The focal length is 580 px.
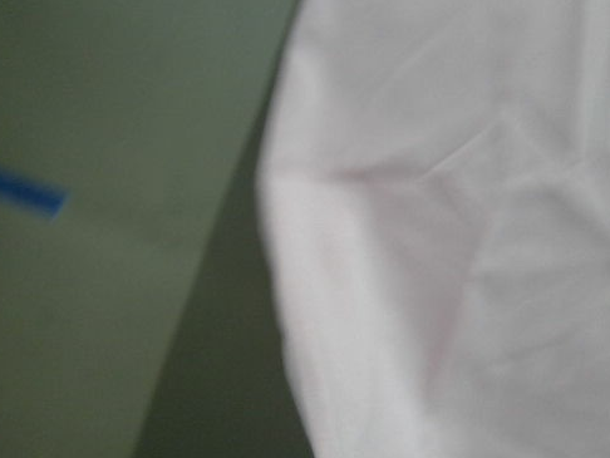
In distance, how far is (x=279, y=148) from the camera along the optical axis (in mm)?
234

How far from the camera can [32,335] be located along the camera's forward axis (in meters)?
0.234

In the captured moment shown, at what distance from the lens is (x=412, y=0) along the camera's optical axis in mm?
234

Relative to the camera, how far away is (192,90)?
230mm

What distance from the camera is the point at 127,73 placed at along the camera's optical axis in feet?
0.742

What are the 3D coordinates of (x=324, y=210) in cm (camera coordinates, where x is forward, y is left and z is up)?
(23.5, -0.8, 0.8)

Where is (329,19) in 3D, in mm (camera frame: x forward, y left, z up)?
(232, -10, 83)

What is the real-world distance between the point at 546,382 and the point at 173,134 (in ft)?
0.626

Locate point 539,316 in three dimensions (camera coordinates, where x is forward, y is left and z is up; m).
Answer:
(0.254, -0.100, -0.038)

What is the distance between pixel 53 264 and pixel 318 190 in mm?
111

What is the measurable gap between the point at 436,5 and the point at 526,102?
0.178ft

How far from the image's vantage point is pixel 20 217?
0.749 feet

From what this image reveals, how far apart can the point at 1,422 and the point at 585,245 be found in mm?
255

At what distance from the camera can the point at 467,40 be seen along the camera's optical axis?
0.238m

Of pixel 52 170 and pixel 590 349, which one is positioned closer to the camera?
pixel 52 170

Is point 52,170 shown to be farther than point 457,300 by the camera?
No

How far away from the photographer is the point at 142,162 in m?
0.231

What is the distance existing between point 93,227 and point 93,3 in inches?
3.45

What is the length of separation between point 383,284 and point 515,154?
0.077 meters

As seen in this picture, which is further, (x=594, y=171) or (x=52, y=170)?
(x=594, y=171)

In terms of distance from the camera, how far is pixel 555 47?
0.242 m
